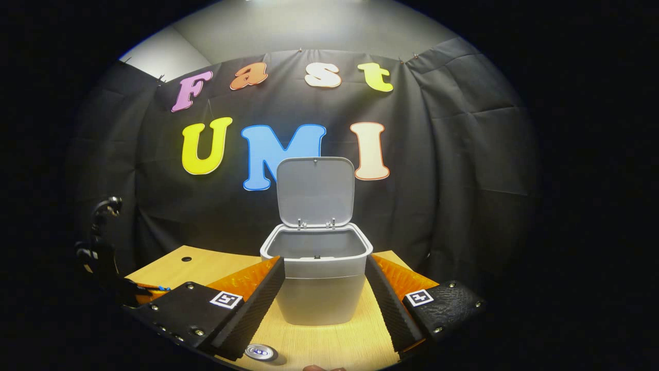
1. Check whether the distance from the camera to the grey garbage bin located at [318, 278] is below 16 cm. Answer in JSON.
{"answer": false}
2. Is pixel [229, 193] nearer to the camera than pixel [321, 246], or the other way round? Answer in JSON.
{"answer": "pixel [321, 246]"}
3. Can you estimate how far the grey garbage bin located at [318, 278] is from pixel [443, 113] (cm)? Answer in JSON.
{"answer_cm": 93.7}
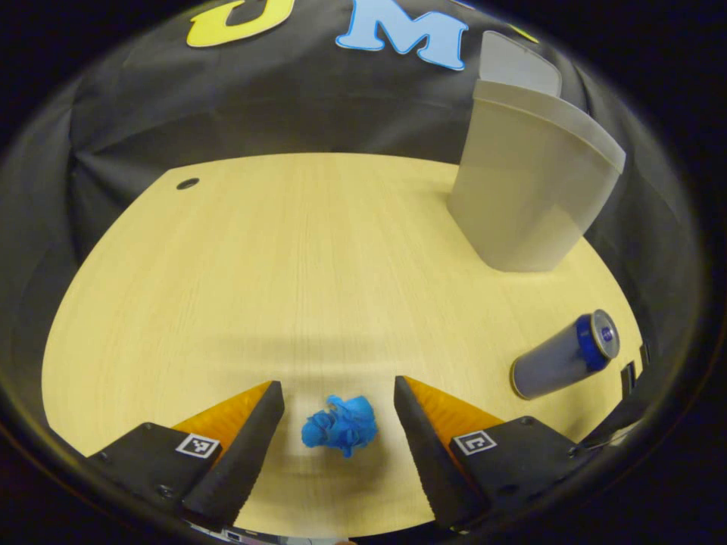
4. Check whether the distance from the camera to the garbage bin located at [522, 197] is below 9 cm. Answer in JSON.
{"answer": false}
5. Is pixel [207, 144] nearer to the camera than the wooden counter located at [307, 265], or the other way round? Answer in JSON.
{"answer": "wooden counter located at [307, 265]"}
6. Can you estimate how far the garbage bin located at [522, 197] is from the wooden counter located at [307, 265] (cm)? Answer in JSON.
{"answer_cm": 24.9}
